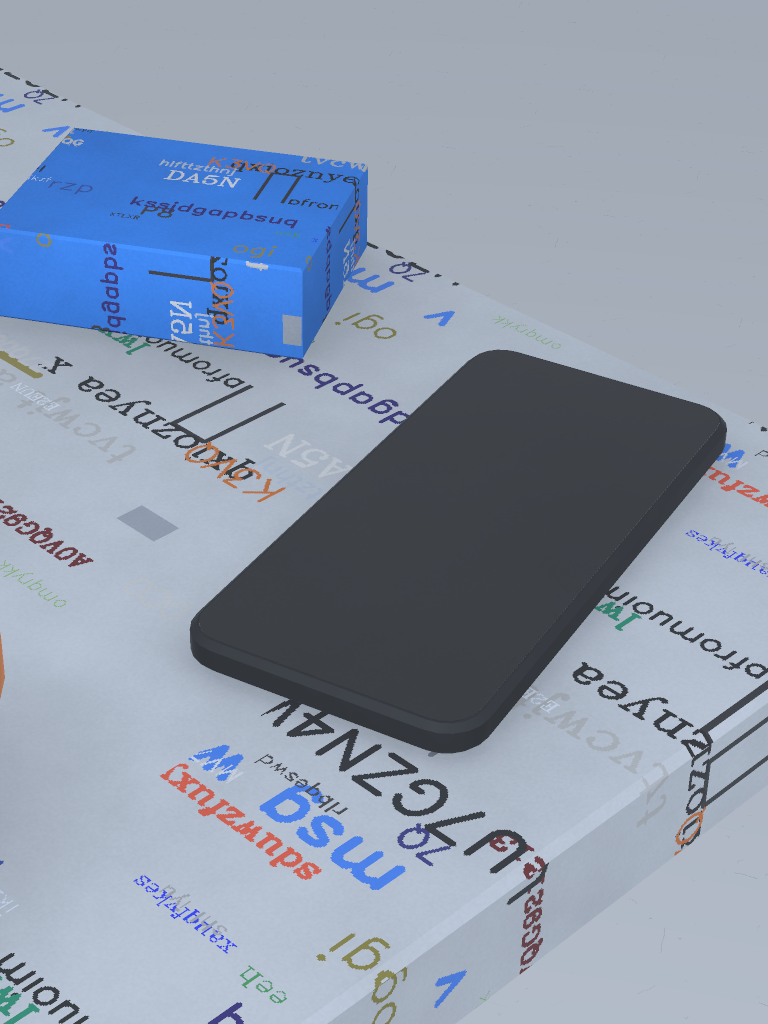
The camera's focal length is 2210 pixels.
the box at <183, 241> vs the phone at <461, 550> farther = the box
the spot at pixel <654, 555> depth value = 51.3 cm
camera depth of the spot at pixel <358, 503> = 51.4 cm
nearer item, the spot at pixel <229, 292> vs the spot at pixel <461, 660> = the spot at pixel <461, 660>
range to the spot at pixel <99, 102> = 259.7 cm
distance camera to the spot at pixel <545, 908> = 43.7 cm
the spot at pixel <694, 258> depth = 229.3 cm
3D distance between the box at <183, 241> and the spot at pixel <545, 908> = 22.5 cm
